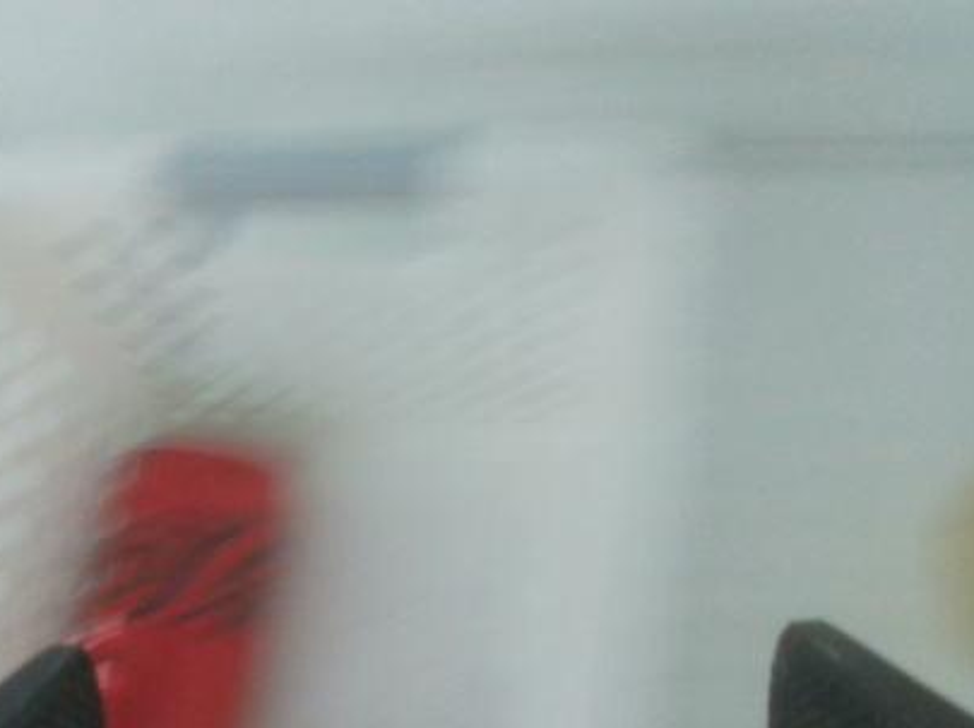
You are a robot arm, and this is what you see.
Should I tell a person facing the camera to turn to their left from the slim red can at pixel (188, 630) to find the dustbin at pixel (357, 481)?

Yes.

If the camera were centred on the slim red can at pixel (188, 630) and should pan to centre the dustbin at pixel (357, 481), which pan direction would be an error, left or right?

Left.

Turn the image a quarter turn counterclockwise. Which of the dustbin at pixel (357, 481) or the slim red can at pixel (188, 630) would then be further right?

The slim red can.

